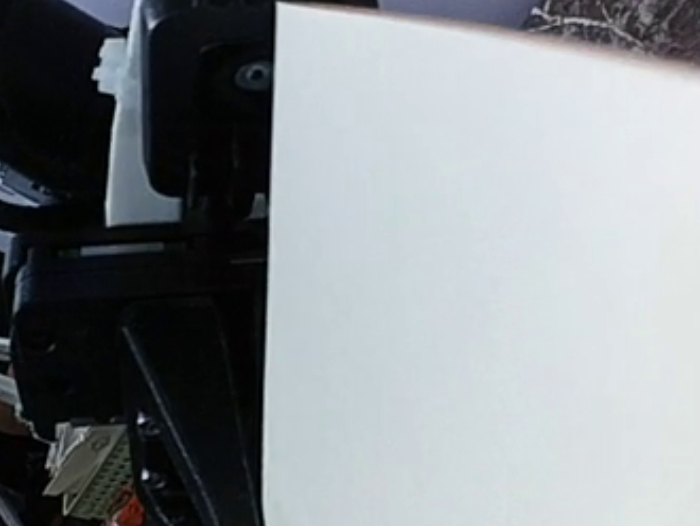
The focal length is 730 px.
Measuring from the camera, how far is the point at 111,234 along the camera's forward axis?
0.160 meters

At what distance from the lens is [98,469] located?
2.598 ft

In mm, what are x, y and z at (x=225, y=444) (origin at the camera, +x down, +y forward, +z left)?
(34, 133, 23)

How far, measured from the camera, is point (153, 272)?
0.153 metres

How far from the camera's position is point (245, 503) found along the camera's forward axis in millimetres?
127

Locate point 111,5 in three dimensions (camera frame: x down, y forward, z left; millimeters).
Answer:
(-216, 557, 195)

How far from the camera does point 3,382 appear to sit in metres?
1.213

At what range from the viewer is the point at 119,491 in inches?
32.38

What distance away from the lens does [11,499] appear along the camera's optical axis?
129.01 inches

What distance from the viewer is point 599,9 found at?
48.4 cm

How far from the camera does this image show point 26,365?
15.5 centimetres

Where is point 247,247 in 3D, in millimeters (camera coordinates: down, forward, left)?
(-4, 163, 23)
